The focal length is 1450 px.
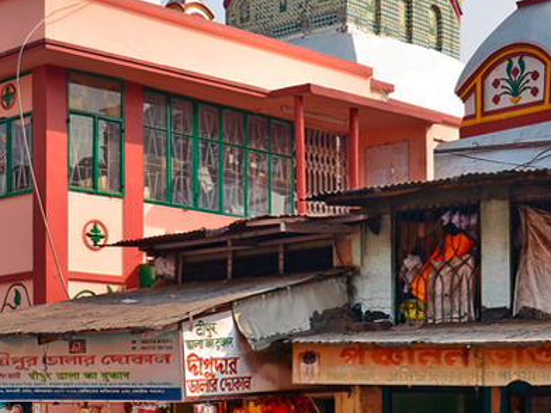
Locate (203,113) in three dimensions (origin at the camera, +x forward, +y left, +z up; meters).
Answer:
(19.33, 0.96, 1.24)

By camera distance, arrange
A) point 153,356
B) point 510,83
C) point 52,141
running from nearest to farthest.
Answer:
point 153,356
point 52,141
point 510,83

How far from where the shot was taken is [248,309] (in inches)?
544

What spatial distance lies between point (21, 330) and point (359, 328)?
3.32 metres

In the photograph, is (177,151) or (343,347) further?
(177,151)

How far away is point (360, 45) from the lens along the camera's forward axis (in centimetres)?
2644

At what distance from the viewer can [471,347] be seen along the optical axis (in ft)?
41.8

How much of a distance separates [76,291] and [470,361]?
20.2 ft

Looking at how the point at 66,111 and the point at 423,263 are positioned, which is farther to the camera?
the point at 66,111

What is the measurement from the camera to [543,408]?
45.4ft

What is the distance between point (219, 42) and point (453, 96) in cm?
955

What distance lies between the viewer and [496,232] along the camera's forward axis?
1386cm

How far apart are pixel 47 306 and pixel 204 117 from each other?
4.18 m

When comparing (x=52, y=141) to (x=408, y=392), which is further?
(x=52, y=141)

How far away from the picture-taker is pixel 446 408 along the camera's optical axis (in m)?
15.1

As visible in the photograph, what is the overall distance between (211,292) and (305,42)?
42.2 feet

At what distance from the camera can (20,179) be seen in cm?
1770

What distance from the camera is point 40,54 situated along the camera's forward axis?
1712 cm

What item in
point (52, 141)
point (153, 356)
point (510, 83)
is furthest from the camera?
point (510, 83)

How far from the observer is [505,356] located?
12538 millimetres

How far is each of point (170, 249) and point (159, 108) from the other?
2.58 meters

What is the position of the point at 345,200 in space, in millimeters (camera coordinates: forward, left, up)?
(14542, -697, 64)

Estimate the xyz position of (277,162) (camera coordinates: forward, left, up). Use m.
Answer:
(20.33, -0.03, 0.62)
